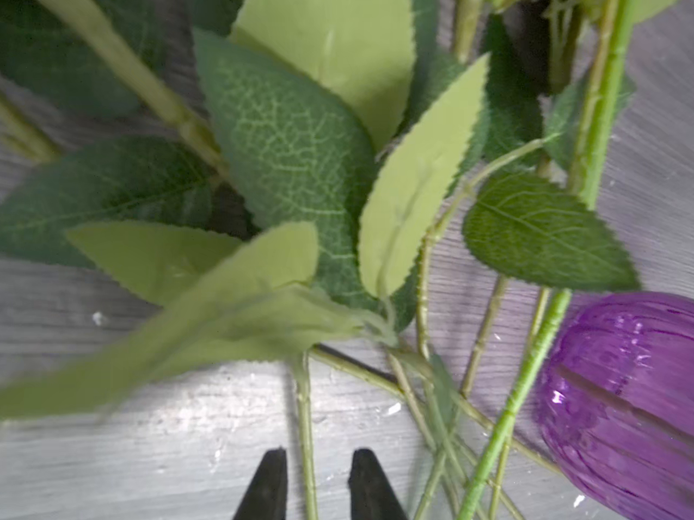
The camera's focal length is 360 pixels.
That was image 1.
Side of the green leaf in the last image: right.
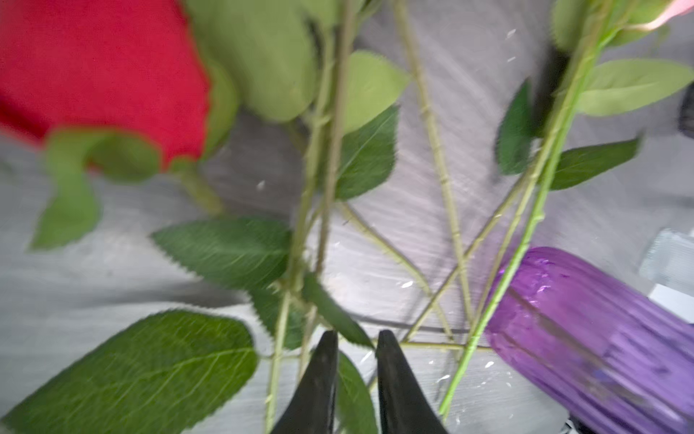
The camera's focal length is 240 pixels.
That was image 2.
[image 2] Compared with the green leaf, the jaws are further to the left in the image.
